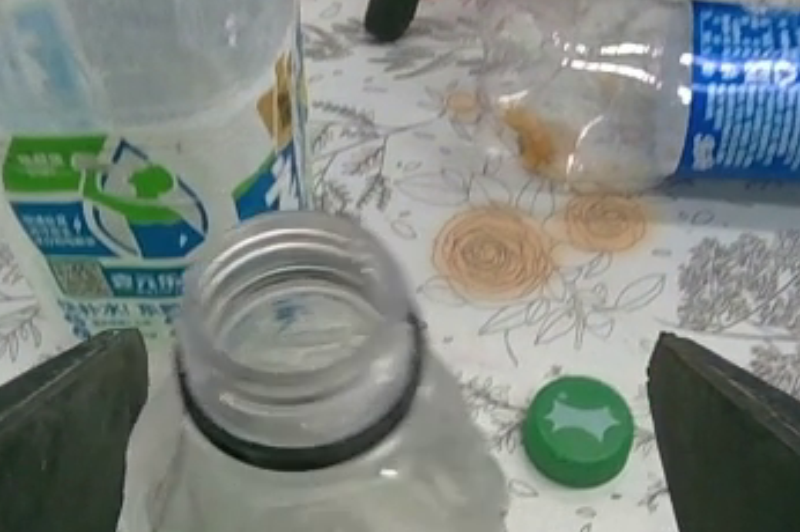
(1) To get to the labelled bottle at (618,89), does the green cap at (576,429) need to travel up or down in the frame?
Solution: up
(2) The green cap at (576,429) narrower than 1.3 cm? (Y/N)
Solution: N
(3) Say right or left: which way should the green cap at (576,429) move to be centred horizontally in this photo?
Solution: left
